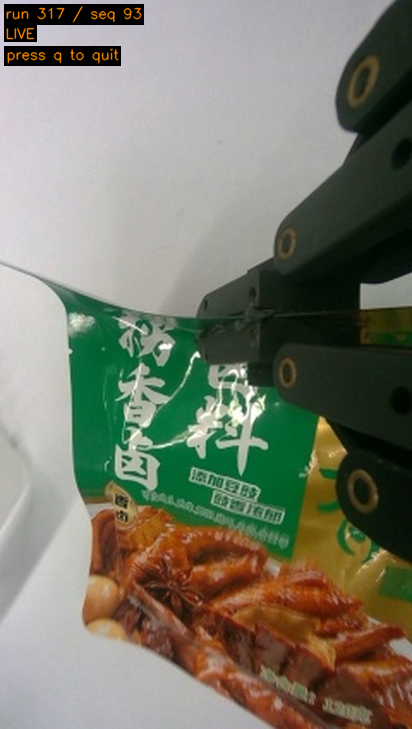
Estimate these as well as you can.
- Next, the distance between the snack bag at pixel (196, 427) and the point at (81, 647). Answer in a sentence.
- The real-world distance between the snack bag at pixel (196, 427) and the point at (81, 647) is approximately 16.8 cm.
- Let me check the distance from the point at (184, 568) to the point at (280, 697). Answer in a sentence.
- The distance from the point at (184, 568) to the point at (280, 697) is 6.2 cm.
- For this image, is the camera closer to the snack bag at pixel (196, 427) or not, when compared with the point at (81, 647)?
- yes
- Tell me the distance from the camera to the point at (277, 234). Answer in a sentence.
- The point at (277, 234) is at a depth of 7.5 cm.
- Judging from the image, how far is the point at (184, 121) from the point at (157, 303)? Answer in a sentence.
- The distance separating the point at (184, 121) and the point at (157, 303) is roughly 8.3 cm.
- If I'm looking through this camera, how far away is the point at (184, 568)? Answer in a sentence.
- The point at (184, 568) appears at a camera distance of 16.2 cm.
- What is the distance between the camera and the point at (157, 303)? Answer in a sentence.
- The picture puts the point at (157, 303) at a depth of 18.2 cm.
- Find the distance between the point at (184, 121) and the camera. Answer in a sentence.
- The point at (184, 121) lies at roughly 16.9 cm from the camera.
